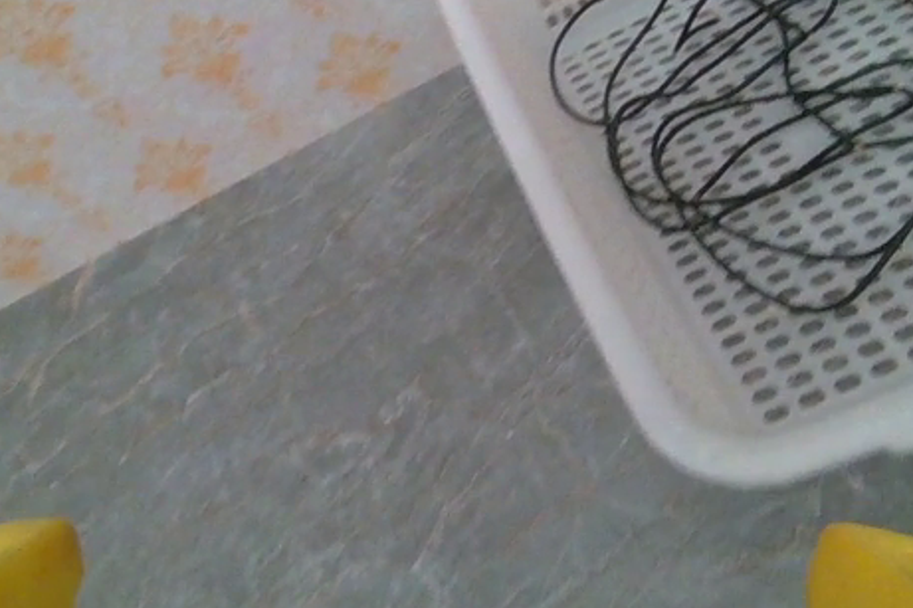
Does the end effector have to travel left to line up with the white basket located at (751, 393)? no
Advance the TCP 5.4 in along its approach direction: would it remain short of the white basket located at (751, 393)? yes
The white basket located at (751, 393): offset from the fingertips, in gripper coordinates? right: 5.2 in, then down: 4.8 in, then forward: 8.2 in
